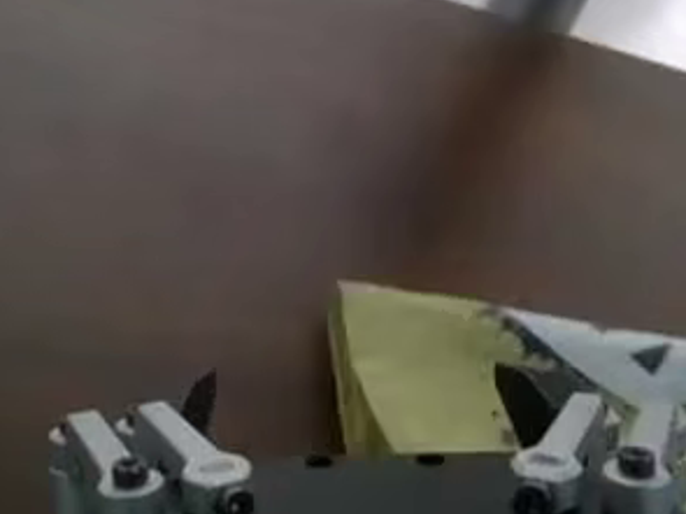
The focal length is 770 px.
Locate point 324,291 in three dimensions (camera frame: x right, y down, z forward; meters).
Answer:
(-0.008, 0.014, 0.321)

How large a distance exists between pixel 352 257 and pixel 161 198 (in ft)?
0.285

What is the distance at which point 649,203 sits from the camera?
45.6 centimetres

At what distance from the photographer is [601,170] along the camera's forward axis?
18.29 inches

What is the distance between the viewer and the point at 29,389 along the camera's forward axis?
245mm

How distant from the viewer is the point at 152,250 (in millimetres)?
304

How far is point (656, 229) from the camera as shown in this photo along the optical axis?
0.441 m

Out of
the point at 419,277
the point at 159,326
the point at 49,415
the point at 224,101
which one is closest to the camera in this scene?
the point at 49,415

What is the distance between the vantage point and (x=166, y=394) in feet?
0.857

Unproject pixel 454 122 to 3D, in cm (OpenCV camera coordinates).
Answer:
(6.6, -8.0, 45.0)

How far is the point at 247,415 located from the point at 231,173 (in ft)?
0.423

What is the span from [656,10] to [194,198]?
2.169ft

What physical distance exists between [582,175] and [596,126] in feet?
0.216

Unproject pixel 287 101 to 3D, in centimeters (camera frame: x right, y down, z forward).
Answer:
(-3.0, -8.4, 40.9)

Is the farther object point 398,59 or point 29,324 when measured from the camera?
point 398,59

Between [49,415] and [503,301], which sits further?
[503,301]

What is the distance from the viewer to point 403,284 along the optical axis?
13.35 inches

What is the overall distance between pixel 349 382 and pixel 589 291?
15.3 cm

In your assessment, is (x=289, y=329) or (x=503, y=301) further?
(x=503, y=301)

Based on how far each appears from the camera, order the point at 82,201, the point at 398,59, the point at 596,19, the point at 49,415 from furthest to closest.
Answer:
the point at 596,19 > the point at 398,59 > the point at 82,201 > the point at 49,415

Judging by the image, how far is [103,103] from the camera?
1.177ft

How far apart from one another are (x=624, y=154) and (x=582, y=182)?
0.062m

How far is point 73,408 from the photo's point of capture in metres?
0.246
